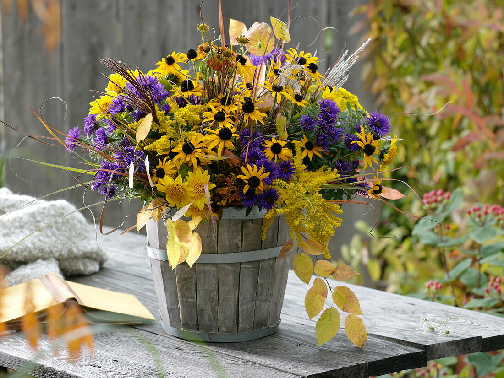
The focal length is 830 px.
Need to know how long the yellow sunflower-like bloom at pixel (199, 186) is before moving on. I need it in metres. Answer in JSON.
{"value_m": 0.07}

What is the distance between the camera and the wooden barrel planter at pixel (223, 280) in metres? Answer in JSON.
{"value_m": 1.44}

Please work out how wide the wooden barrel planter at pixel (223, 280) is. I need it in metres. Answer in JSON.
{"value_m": 0.22}

